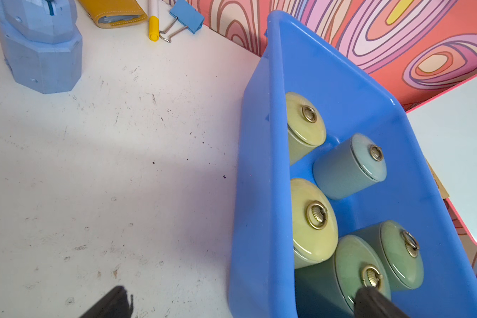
If the gripper pulled the marker at pixel (153, 22) sideways toward itself, which way would the marker at pixel (153, 22) slide, right or left, from the camera's view?
(A) right
(B) left
A
Would a small rightward shift of the gripper, as seen by the wrist camera, take it toward or away from the marker at pixel (153, 22)?
(A) away from
(B) toward
A
